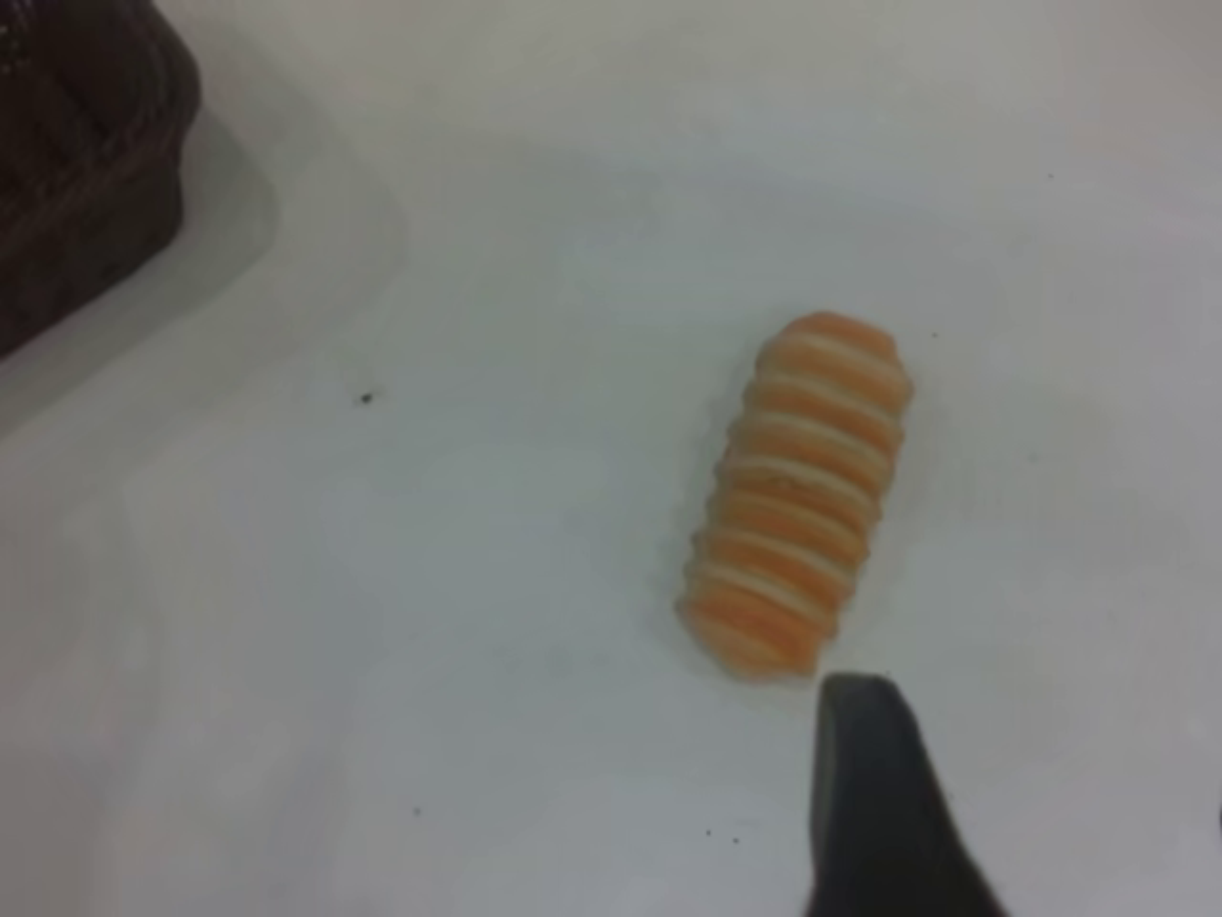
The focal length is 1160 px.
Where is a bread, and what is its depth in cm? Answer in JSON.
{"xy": [800, 493], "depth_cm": 42.0}
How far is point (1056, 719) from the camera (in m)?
0.421
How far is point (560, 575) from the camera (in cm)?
45.9
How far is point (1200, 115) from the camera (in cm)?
51.9
